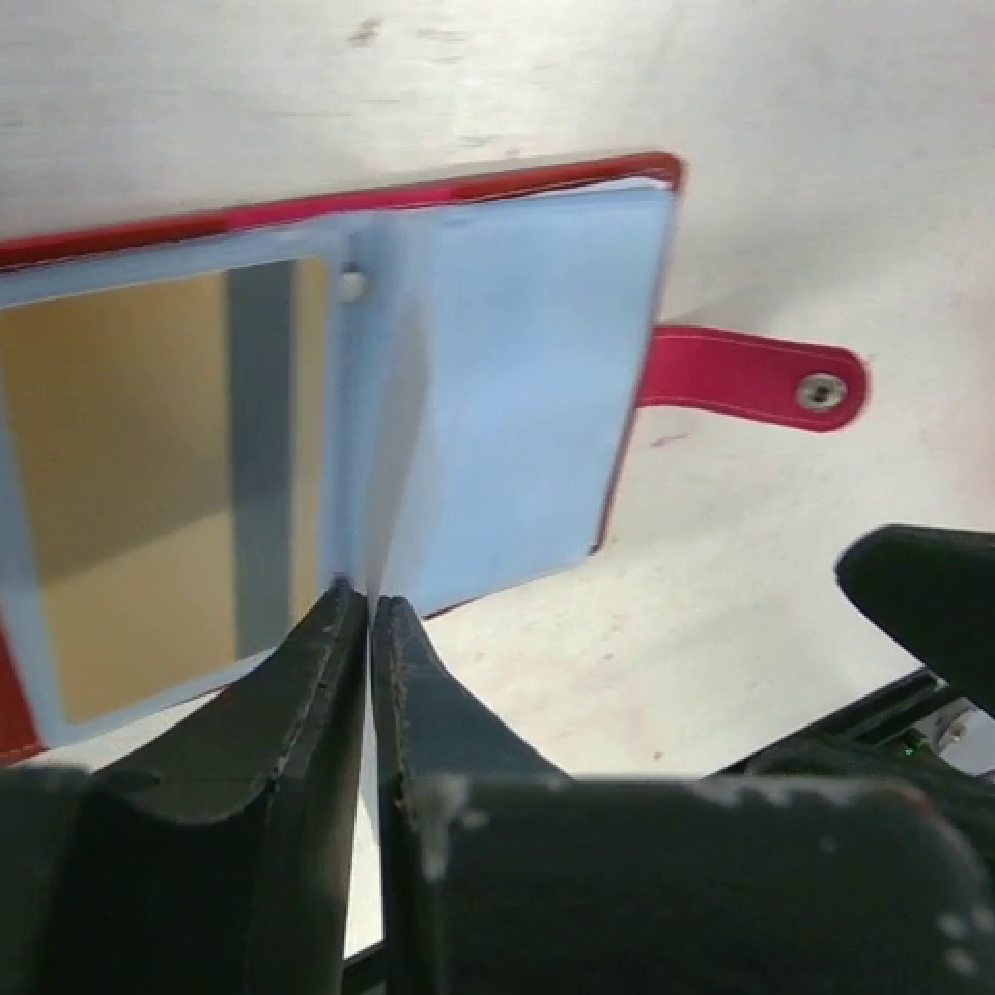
(1) width of the tan credit card at pixel (162, 374), in cm? Roughly is fine. Spell it out.
Solution: five centimetres
(2) Depth of the tan credit card at pixel (162, 374) from the viewer, in cm? Roughly is fine. Spell it out.
Solution: fourteen centimetres
